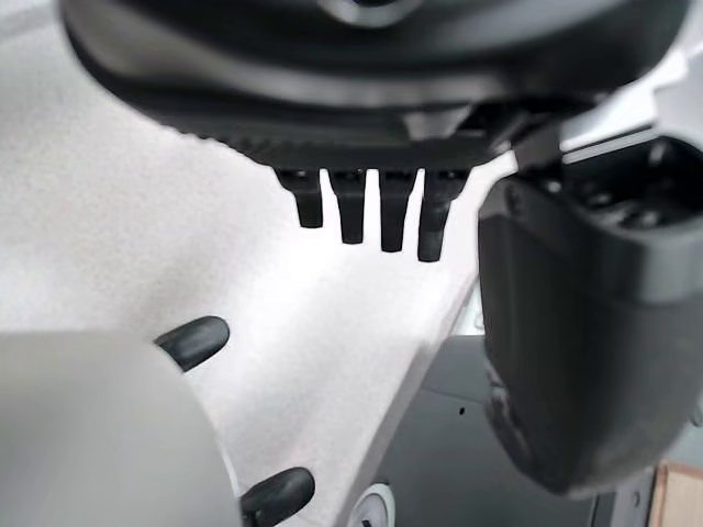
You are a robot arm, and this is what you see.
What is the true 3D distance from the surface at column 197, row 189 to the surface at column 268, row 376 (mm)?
332mm
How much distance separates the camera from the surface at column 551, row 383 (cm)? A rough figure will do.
6cm
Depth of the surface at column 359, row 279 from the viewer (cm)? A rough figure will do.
65cm
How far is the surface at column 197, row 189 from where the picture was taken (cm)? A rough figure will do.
55cm
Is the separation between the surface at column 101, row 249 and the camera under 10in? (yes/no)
no
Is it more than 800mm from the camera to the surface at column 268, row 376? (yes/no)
no
